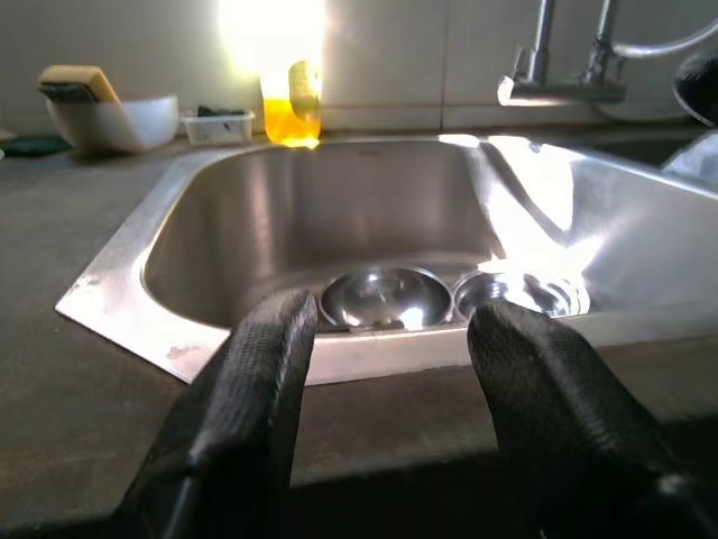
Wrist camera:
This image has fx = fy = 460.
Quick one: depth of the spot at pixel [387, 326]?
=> about 0.521 m
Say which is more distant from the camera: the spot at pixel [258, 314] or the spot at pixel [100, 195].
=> the spot at pixel [100, 195]
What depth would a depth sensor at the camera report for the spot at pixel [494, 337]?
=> about 0.093 m
